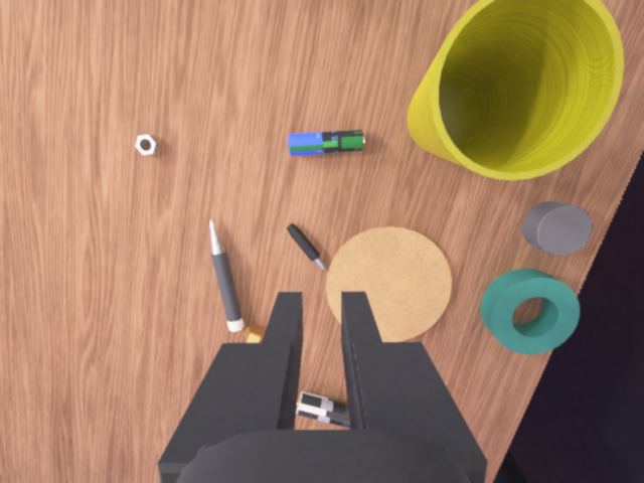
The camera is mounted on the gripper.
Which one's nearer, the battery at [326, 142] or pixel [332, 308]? I'd say the battery at [326, 142].
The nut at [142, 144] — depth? It's 23.4 cm away.
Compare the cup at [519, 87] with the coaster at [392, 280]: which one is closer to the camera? Closer: the cup
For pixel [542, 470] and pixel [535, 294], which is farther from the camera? Pixel [542, 470] sits farther back.
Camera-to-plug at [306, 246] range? Estimated at 24.2 cm.
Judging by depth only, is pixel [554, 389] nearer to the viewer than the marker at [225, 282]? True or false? False
